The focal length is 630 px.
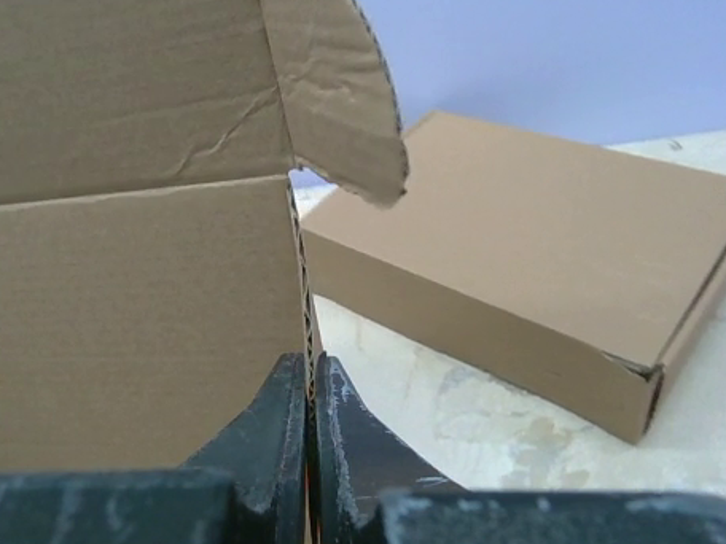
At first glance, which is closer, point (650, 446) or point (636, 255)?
point (650, 446)

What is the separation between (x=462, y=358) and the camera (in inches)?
16.68

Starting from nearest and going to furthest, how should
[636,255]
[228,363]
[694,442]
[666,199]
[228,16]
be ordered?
[228,16] → [228,363] → [694,442] → [636,255] → [666,199]

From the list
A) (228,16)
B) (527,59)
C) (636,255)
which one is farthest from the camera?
(527,59)

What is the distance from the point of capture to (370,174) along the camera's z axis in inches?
5.21

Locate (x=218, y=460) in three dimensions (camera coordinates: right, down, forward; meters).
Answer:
(-0.019, 0.025, 0.082)

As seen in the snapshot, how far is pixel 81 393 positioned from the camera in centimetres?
19.1

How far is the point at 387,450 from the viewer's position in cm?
8.8

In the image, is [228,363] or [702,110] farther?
[702,110]

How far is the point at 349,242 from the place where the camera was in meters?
0.439

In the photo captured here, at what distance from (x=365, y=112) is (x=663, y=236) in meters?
0.329

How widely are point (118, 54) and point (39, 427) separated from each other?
131 mm

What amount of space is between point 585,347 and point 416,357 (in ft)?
0.399

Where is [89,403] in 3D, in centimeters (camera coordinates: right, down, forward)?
(-8.7, 4.2, 19.2)

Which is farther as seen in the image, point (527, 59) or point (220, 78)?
point (527, 59)

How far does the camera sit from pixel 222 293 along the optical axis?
0.169m

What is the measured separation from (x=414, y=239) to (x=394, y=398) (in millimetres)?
108

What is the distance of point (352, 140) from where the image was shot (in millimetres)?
132

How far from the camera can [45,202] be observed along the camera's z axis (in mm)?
162

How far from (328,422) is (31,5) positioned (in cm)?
11.5

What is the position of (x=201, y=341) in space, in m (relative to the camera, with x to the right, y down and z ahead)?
(-0.046, 0.020, 0.176)

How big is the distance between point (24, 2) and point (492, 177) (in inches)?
14.80

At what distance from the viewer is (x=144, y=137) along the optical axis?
151 millimetres
